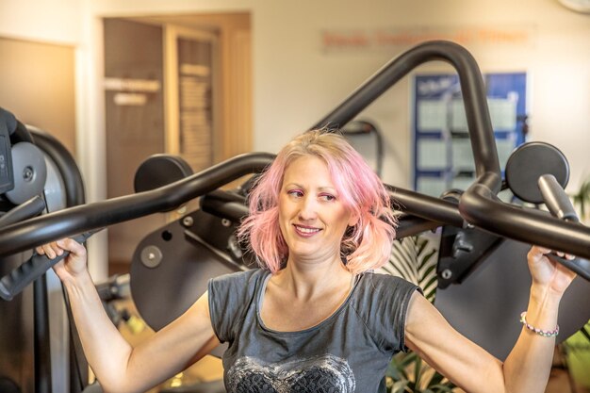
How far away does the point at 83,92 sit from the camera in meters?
6.87

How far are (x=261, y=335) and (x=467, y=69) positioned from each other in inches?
37.8

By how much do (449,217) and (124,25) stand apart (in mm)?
5518

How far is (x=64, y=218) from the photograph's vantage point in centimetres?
166

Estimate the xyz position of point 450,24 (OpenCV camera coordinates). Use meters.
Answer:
(1.06, -1.18, 5.88)

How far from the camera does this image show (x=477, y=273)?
2.11 m

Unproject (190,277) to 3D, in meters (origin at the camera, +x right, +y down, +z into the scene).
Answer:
(-0.28, 0.22, 2.35)

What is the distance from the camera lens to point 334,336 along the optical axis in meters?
1.65

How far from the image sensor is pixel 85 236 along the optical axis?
1.76 m

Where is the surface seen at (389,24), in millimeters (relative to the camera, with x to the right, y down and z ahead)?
(660, -1196, 6004)

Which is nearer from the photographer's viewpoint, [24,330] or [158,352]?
[158,352]

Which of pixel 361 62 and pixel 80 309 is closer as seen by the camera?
pixel 80 309

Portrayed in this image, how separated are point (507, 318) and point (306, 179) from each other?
728 millimetres

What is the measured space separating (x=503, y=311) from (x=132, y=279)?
100 centimetres

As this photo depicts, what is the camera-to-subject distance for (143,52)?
724cm

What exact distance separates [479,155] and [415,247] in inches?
21.1

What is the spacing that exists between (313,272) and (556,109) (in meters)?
4.45

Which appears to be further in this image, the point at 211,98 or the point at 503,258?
the point at 211,98

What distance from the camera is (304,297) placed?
68.3 inches

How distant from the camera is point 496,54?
579 cm

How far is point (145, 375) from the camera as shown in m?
1.84

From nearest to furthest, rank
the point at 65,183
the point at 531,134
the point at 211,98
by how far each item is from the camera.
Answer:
1. the point at 65,183
2. the point at 531,134
3. the point at 211,98

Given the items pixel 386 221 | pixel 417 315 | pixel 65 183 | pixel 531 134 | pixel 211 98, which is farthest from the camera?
pixel 211 98
